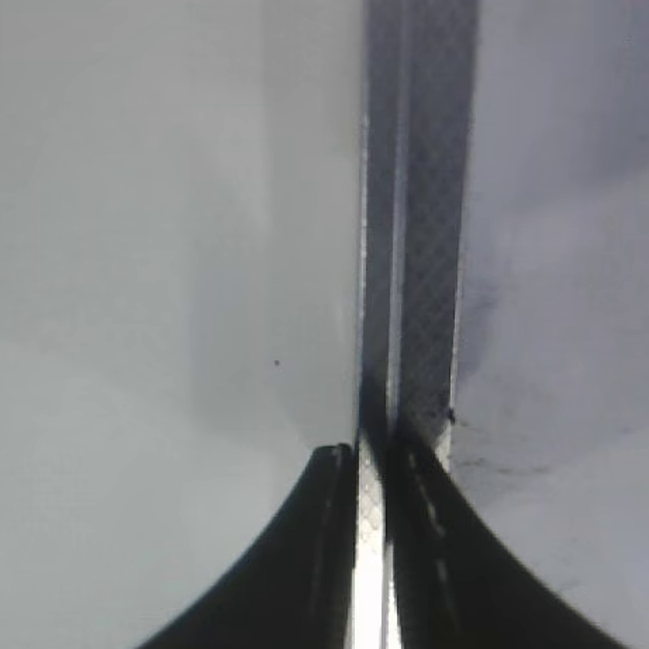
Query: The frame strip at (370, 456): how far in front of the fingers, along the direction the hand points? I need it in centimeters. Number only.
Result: 1.2
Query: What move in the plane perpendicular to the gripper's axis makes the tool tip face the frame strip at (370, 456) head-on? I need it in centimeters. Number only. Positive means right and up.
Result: -0.1, 0.5
